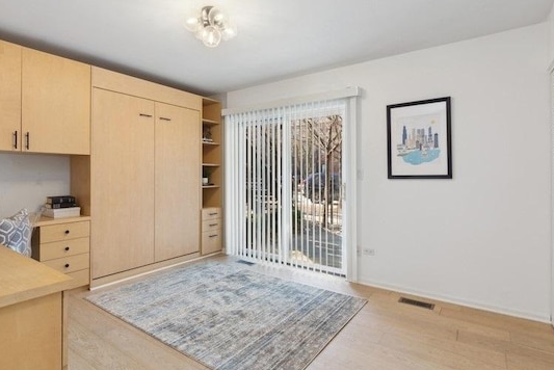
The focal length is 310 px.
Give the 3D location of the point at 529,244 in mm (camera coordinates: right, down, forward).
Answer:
(2045, 484, 2612)

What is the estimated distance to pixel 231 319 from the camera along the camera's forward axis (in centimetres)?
249

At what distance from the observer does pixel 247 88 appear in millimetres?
4284

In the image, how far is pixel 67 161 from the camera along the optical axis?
3.36 metres

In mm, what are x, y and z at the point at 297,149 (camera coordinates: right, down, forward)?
(250, -446, 3820)

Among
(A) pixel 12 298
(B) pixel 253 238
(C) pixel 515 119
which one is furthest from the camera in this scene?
(B) pixel 253 238

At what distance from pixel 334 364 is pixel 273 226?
2.21 meters

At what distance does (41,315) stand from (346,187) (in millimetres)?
2934

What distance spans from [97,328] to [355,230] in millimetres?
2558

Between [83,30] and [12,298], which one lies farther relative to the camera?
[83,30]

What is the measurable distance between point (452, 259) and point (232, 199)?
2.77 meters

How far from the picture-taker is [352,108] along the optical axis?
11.0 feet

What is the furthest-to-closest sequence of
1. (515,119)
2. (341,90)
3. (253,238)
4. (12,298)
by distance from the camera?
(253,238)
(341,90)
(515,119)
(12,298)

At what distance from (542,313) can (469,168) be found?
1.26 m

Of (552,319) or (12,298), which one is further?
(552,319)

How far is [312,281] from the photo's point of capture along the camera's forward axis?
3.43 metres

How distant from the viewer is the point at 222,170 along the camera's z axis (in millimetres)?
4551

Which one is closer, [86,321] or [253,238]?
[86,321]

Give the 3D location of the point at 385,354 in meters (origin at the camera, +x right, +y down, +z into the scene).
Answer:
(0.70, 1.11, 2.07)

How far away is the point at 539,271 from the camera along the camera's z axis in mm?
2582

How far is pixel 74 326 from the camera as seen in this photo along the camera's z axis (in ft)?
7.52

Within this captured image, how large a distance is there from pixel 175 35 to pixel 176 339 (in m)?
2.46

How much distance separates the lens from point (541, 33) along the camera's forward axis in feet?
8.35
